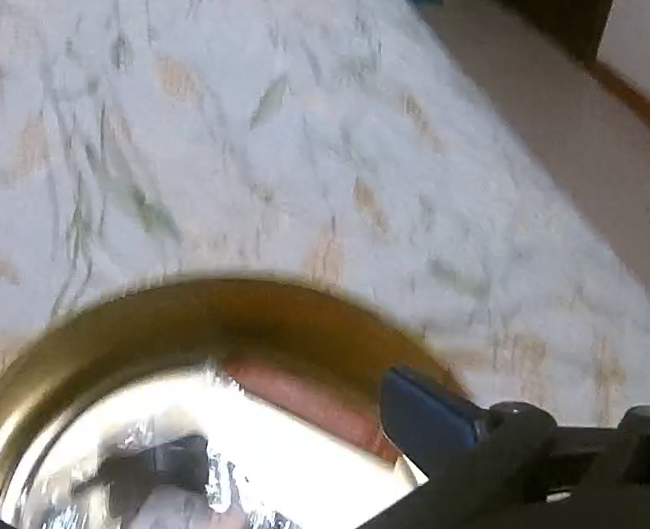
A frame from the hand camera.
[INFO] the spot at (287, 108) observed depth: 58.0 cm
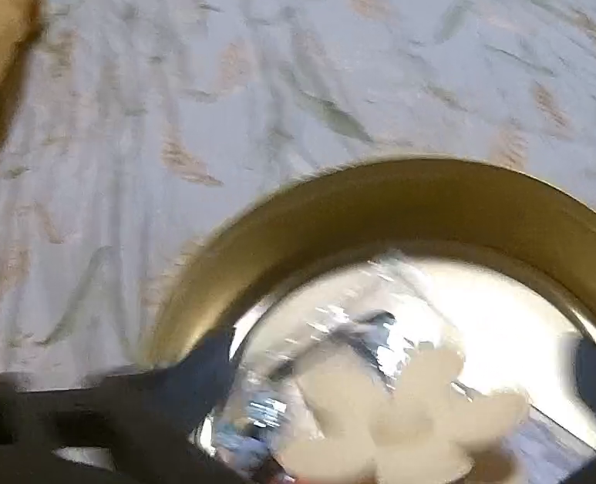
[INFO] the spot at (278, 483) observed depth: 27.6 cm
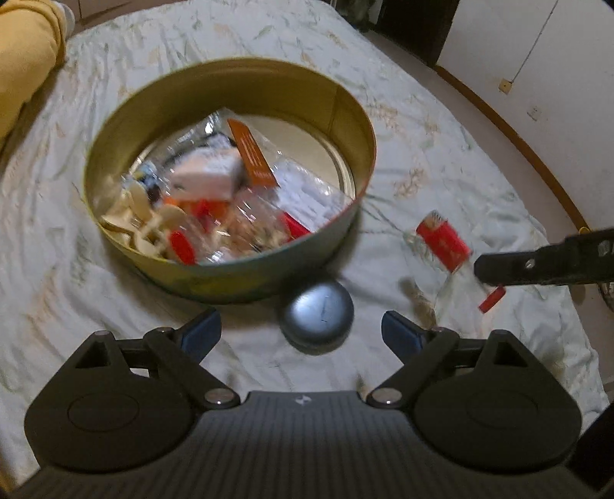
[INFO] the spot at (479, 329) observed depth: 23.4 cm
